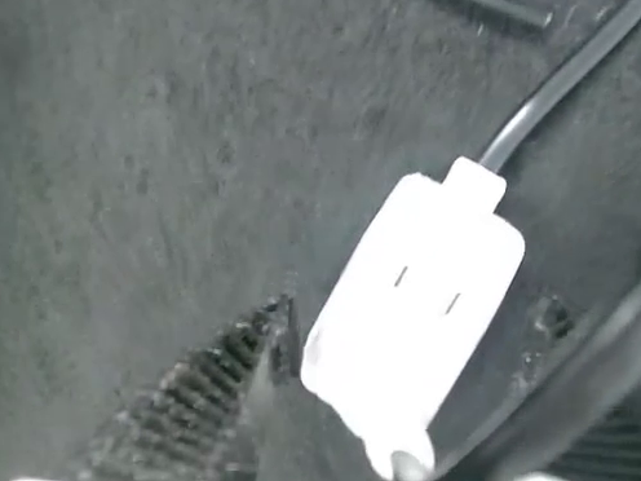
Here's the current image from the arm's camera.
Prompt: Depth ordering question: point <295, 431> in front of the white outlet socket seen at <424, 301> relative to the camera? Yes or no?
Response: no

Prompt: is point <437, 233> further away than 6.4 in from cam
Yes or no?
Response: no

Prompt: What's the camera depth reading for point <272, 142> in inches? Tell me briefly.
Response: Maybe 5.3 in.

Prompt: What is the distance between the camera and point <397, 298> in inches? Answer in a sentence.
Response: I'd estimate 4.7 in.

